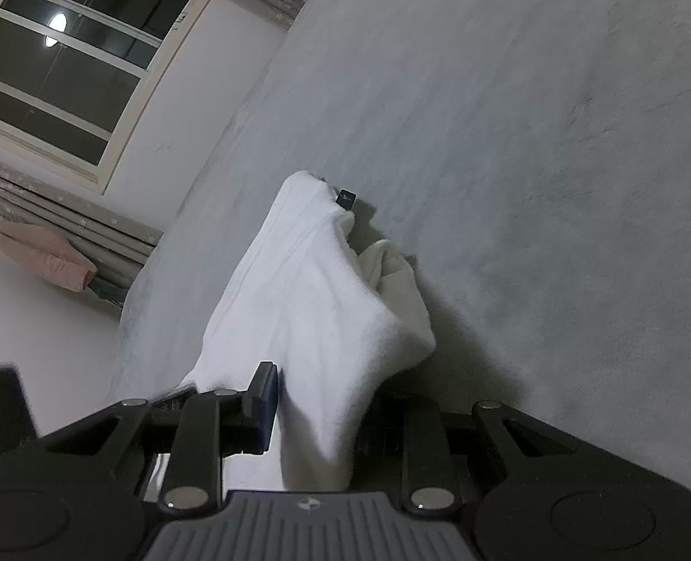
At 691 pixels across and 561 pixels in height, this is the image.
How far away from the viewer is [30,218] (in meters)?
1.915

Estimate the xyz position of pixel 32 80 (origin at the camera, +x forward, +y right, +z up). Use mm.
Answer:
(1853, -1966, 1293)

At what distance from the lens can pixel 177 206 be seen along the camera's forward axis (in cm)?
235.2

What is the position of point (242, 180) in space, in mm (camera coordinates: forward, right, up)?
(532, -137, 134)

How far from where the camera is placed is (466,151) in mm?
162

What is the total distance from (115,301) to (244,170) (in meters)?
2.105

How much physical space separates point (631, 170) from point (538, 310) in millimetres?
49

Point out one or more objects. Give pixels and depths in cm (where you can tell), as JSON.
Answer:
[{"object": "window", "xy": [63, 44]}, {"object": "small black tag", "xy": [348, 198]}, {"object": "pink cloth", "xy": [47, 257], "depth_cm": 185.7}]

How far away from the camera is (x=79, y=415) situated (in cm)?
156.3

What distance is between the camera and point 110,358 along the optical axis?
6.674 feet

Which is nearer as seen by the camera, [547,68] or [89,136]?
[547,68]

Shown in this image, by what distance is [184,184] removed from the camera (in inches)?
91.08

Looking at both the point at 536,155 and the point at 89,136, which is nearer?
the point at 536,155

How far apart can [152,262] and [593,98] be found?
1.298m

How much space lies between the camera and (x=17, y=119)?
190.0 cm

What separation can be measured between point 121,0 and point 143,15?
19.8cm

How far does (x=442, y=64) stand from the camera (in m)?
0.208

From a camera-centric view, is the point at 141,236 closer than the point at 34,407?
No
